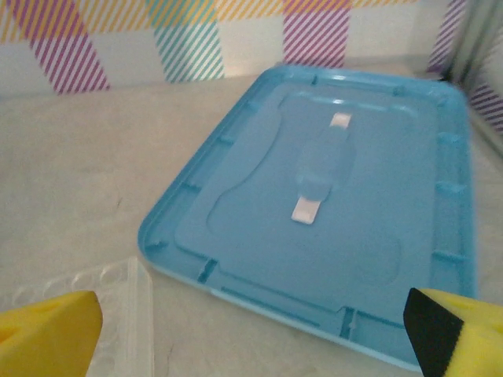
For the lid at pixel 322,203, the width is 0.252 meters.
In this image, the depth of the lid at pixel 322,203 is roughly 0.270 meters.
